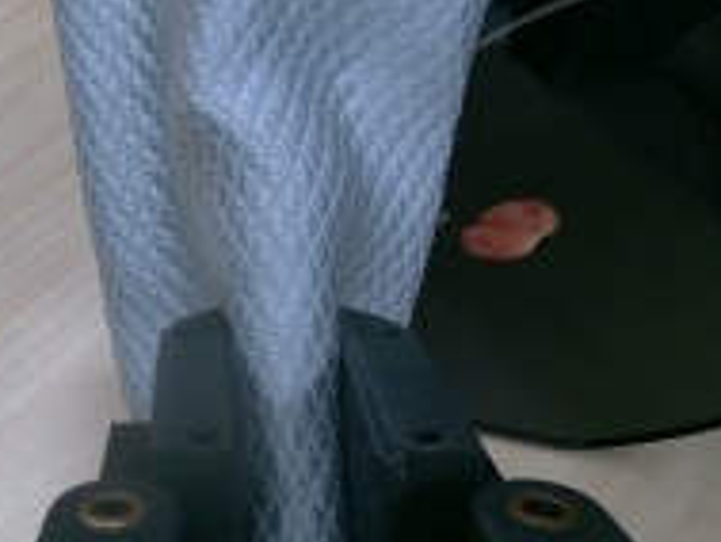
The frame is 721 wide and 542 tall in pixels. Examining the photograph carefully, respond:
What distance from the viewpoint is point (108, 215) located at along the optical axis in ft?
0.356

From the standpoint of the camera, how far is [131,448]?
8.1cm

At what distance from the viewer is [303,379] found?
9.3 cm

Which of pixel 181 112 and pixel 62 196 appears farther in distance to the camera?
pixel 62 196

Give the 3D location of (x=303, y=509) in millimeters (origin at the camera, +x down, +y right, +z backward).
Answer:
(26, -6, -90)

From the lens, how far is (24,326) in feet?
0.734

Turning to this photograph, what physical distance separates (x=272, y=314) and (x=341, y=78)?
3.6 cm

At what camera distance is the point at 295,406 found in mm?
92

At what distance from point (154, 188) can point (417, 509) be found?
0.057m

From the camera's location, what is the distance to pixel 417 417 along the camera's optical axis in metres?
0.080

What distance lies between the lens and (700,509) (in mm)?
255

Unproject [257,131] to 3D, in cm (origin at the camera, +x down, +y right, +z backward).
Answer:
(-1.6, -1.2, -9.7)

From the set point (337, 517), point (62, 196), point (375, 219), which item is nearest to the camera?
point (337, 517)

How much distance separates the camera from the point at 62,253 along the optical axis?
0.239 m

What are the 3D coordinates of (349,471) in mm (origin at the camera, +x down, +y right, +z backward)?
(22, -1, -91)

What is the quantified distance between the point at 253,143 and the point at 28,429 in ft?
0.487

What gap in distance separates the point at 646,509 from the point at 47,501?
168 mm

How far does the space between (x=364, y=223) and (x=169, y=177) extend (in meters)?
0.026

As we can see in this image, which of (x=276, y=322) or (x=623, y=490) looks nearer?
(x=276, y=322)

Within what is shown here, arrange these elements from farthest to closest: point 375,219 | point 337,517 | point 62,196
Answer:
1. point 62,196
2. point 375,219
3. point 337,517

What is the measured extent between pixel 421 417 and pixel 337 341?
20mm

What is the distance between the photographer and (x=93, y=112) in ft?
0.353
